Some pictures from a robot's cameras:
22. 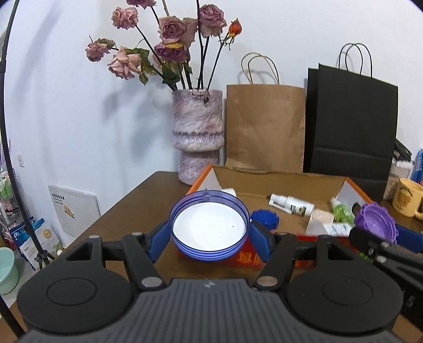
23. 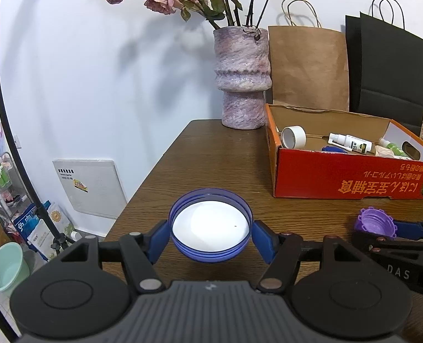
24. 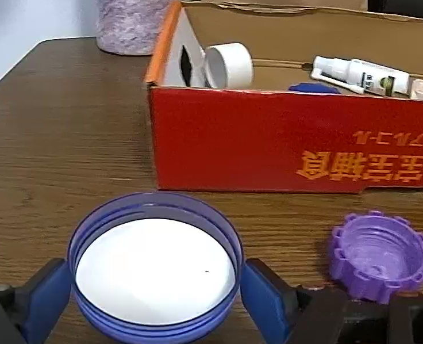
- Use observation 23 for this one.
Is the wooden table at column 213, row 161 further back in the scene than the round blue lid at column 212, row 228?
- Yes
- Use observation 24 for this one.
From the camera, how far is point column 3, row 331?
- 7.5 centimetres
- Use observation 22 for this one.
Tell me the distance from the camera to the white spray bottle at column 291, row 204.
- 37.7 centimetres
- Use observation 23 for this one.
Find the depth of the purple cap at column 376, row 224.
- 17.6 centimetres
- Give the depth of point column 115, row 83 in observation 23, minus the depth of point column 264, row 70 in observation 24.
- 14.2 centimetres
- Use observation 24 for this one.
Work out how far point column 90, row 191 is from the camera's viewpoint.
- 26.8 centimetres
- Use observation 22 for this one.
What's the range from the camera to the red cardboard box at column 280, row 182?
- 42.8 centimetres
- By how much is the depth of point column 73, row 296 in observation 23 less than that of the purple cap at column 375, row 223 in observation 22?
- 9.6 centimetres
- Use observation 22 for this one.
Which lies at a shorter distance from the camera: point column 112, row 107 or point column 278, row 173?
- Point column 278, row 173
